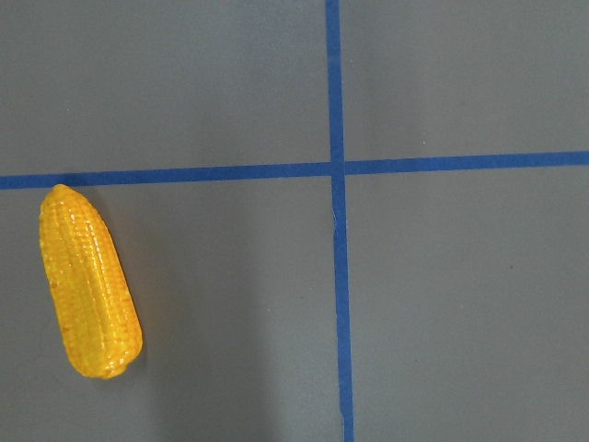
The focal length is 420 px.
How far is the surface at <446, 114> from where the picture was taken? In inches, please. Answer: The surface at <446, 114> sits about 12 inches away.
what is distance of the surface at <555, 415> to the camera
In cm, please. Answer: About 32 centimetres from the camera.
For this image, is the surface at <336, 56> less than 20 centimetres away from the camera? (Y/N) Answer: N.
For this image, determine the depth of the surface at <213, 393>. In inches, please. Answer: Roughly 13 inches.
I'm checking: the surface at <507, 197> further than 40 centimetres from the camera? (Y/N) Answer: N.
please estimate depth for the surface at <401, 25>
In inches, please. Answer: The camera is 12 inches from the surface at <401, 25>.
